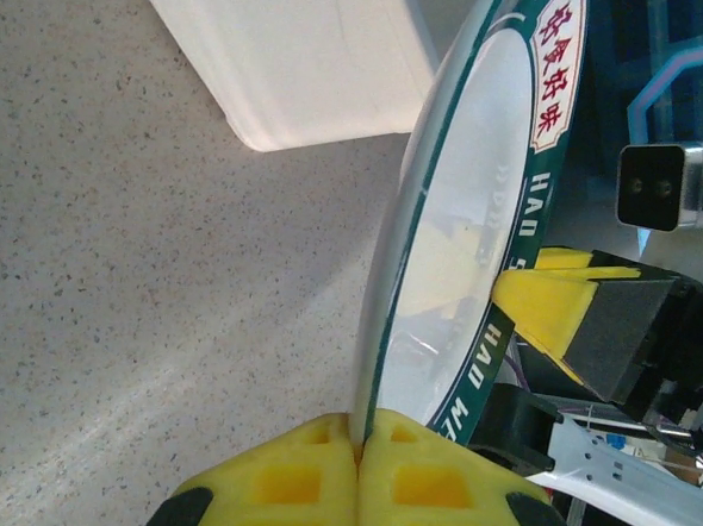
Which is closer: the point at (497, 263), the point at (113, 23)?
the point at (497, 263)
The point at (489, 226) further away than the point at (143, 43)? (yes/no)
no
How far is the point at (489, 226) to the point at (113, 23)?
roughly 0.255 m
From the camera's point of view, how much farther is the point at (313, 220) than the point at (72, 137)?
roughly 0.152 m
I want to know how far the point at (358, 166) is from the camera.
roughly 0.462 m
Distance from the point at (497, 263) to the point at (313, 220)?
roughly 0.231 m
